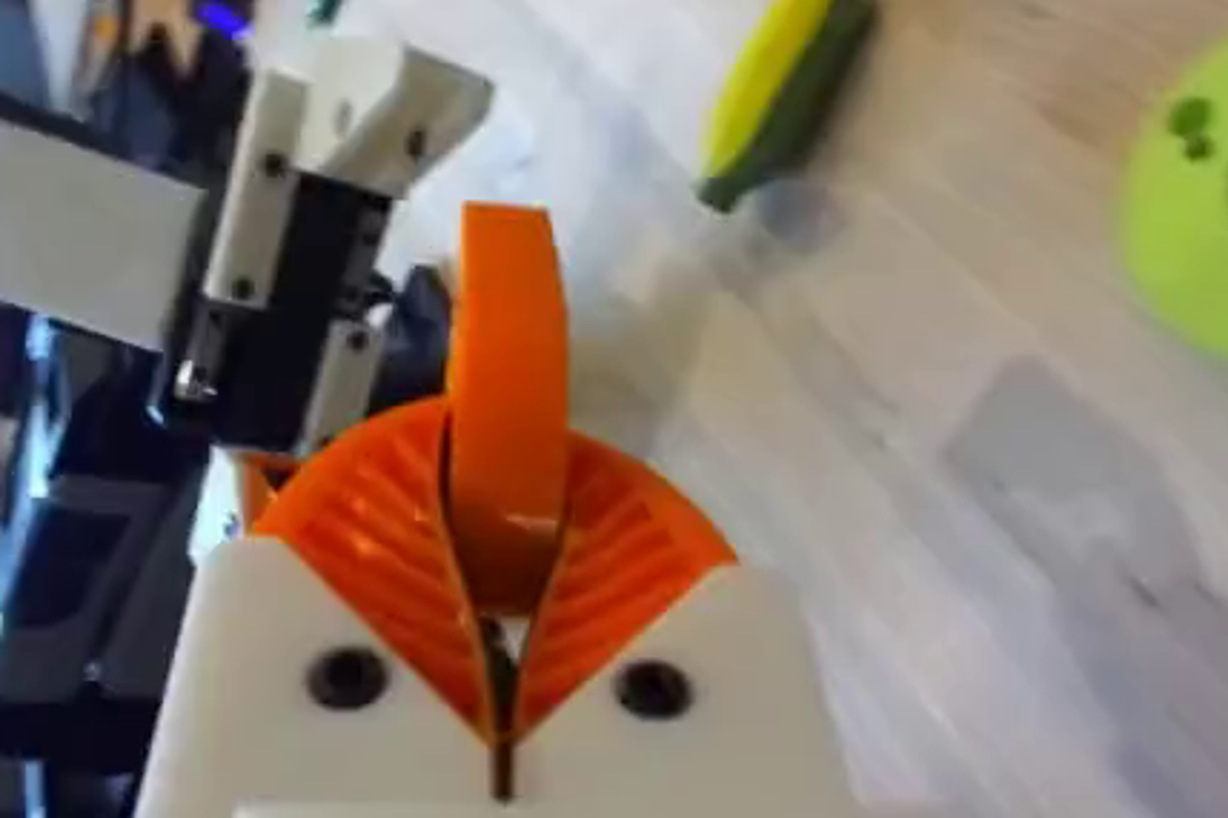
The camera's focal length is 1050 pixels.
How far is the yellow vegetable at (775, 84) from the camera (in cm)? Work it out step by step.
Actual span ≈ 4.0 cm
Edges: (730, 65), (832, 108)
Apparent span = √((832 − 730)² + (108 − 65)²) = 111 px
Depth = focal length × actual span / apparent span = 1050 × 4.0 / 111 = 37.8 cm
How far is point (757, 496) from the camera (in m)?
0.38
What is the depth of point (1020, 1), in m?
0.32
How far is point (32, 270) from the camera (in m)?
0.34
